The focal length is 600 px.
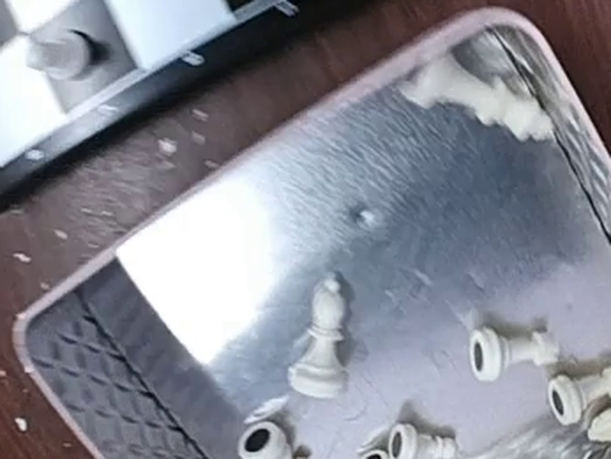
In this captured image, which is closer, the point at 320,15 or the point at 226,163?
the point at 320,15

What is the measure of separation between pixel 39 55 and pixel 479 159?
0.141m

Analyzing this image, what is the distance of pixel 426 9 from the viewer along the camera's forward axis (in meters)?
0.174

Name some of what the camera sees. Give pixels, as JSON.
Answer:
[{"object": "clear rectangular plastic tray", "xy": [133, 401]}]

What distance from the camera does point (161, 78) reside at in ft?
0.564

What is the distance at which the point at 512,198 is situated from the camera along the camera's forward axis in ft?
0.606

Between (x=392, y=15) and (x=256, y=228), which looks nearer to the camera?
(x=392, y=15)

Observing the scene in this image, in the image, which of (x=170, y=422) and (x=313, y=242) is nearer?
(x=313, y=242)

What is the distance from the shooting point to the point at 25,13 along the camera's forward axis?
170mm

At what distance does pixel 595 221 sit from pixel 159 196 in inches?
5.77

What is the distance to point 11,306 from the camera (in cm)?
21.9

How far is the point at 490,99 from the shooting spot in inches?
6.42

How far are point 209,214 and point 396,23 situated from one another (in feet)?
0.281

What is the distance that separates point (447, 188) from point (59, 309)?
0.427 feet

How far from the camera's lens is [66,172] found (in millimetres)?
200

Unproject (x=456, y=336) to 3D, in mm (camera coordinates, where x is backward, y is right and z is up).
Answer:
(-200, 51, -37)

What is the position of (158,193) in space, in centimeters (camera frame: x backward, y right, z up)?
(-19.9, -5.0, 1.2)

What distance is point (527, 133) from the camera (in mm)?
167
